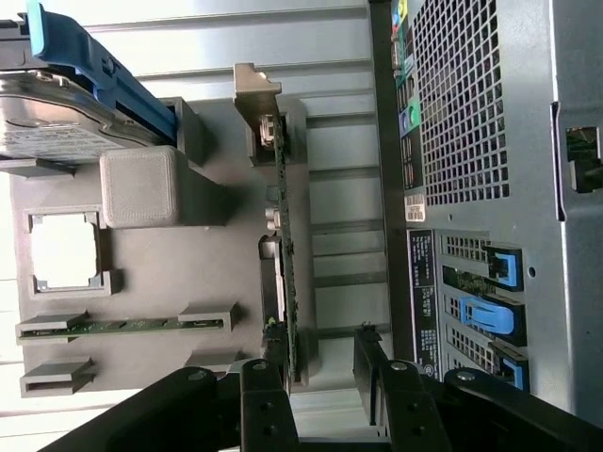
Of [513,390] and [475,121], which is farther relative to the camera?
[475,121]

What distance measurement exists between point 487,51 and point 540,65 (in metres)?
0.03

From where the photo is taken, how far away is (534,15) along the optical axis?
0.12 metres

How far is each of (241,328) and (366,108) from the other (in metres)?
0.19

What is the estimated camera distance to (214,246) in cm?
27.2

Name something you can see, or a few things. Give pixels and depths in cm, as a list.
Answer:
- tray [216, 273]: 27.2 cm
- RAM stick [114, 328]: 24.9 cm
- CPU [65, 250]: 25.4 cm
- gpu [284, 235]: 20.3 cm
- hard drive [57, 118]: 15.7 cm

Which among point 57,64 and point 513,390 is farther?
point 57,64

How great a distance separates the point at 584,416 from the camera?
11.2 cm

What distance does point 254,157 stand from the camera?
0.786 feet

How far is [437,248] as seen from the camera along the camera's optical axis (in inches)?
10.22

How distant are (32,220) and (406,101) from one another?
0.879ft

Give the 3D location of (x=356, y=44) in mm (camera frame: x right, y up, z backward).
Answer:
(42, 138, -274)

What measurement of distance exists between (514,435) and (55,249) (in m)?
0.28

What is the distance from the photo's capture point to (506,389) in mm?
94

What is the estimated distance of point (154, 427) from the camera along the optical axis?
0.275 feet

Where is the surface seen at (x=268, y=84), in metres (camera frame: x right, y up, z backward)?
(-0.013, 0.060, -0.151)

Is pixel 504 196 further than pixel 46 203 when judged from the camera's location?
No

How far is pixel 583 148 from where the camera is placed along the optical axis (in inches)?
4.34
